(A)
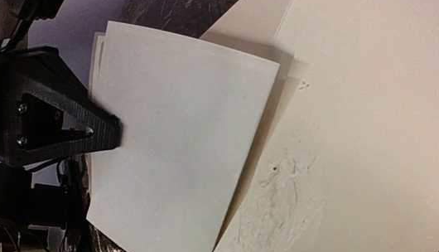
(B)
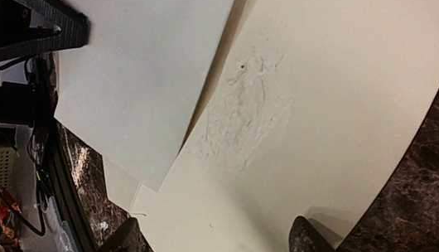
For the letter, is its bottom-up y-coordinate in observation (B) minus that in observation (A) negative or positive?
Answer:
positive
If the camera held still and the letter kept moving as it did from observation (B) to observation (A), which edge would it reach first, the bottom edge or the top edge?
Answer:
the bottom edge
